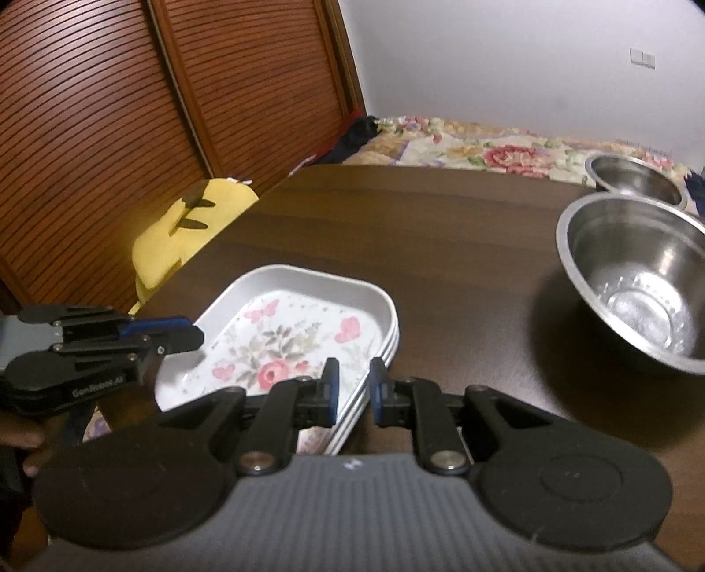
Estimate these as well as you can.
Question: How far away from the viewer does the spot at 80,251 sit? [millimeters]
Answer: 573 mm

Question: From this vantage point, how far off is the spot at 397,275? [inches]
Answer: 11 in

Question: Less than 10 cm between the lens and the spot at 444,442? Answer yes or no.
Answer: yes

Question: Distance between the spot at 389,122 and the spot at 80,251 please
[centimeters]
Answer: 125 cm

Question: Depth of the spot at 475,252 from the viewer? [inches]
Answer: 11 in

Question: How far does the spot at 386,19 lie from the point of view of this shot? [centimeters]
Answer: 158 cm

